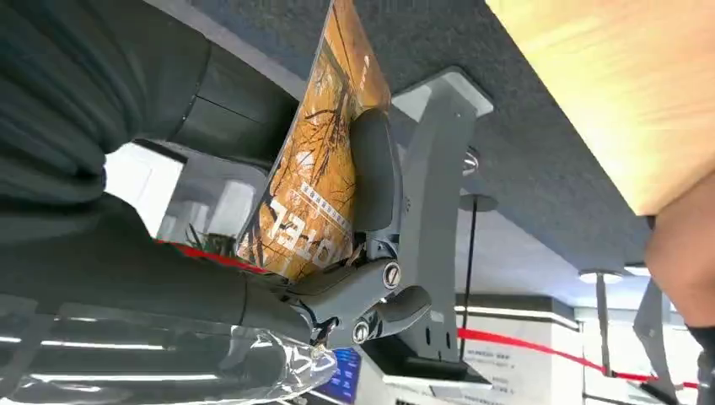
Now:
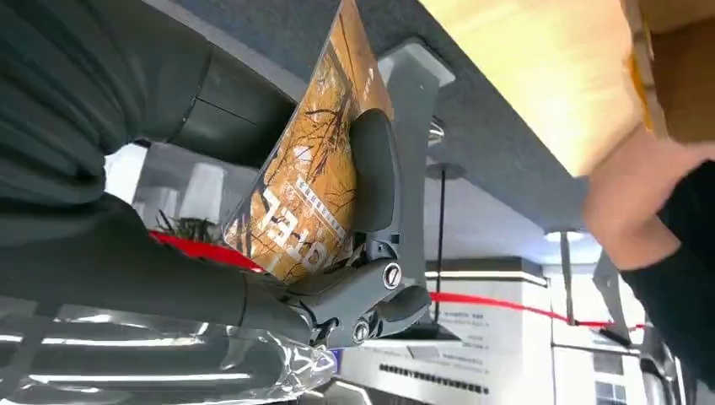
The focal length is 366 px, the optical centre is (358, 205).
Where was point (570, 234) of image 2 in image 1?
[607, 277]
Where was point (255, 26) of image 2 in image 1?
[297, 51]
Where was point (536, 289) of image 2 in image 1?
[567, 333]
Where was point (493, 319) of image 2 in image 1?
[519, 361]
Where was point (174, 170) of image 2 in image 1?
[207, 188]
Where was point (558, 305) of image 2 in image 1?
[592, 353]
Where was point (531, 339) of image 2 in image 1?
[560, 387]
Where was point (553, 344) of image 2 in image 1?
[585, 395]
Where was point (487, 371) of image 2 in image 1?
out of view
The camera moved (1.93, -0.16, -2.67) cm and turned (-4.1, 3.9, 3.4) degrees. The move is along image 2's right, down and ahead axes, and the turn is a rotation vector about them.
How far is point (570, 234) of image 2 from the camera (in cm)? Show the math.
Match in image 1: (607, 277)
Lens distortion: small
With the camera's turn undone = (607, 277) rotated by (4.1, -3.9, -3.4) degrees = (573, 234)
Parallax in x = 573 - 570 = 3 px, too small to triangulate
Depth by eye ≈ 379.7 cm
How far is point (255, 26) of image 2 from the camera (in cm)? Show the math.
Match in image 1: (297, 51)
Lens distortion: small
With the camera's turn undone = (297, 51) rotated by (4.1, -3.9, -3.4) degrees = (258, 21)
Parallax in y = 21 - 26 = -5 px, too small to triangulate
Depth by eye ≈ 135.7 cm
